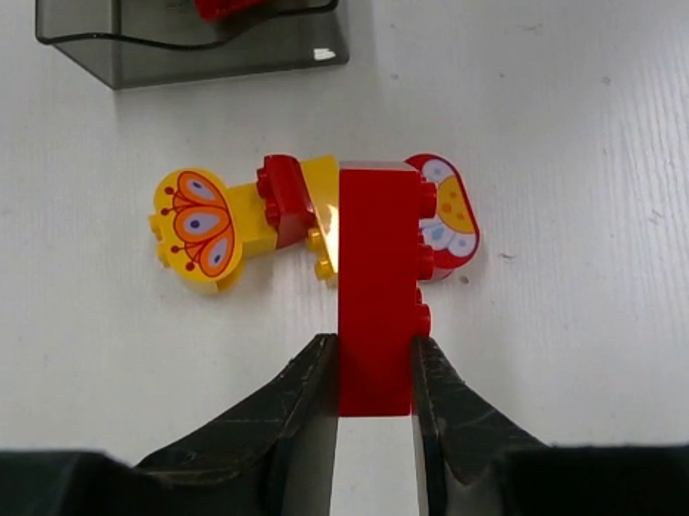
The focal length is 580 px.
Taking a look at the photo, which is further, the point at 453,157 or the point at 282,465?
the point at 453,157

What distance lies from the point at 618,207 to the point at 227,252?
0.217m

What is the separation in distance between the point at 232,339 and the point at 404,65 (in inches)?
7.53

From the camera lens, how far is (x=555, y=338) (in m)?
0.309

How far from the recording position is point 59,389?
0.348 metres

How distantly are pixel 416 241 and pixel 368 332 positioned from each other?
1.00 inches

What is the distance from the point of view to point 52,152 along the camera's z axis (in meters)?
0.374

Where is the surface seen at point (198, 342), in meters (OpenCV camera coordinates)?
(-0.084, 0.049, 0.340)

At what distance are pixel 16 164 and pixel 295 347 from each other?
211 mm

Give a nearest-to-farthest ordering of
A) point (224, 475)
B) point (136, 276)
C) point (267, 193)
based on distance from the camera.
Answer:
point (224, 475)
point (267, 193)
point (136, 276)

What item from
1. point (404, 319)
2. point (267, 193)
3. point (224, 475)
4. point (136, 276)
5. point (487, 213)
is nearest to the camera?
point (224, 475)

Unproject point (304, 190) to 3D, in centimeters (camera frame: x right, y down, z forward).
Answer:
(-2.0, -3.4, 29.7)

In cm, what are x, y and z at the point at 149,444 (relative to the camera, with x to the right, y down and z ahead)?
(-11.1, 10.7, 33.4)

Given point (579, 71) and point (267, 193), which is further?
point (579, 71)

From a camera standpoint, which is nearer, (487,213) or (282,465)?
(282,465)

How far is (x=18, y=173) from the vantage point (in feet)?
1.232

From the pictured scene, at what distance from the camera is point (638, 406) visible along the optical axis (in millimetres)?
296

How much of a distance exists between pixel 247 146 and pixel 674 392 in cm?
28.1

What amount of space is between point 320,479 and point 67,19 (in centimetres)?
31.3

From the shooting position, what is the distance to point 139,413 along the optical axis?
1.109 ft

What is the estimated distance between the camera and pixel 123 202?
362 millimetres

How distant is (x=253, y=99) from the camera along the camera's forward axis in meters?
0.360

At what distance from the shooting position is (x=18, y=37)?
39.2 cm
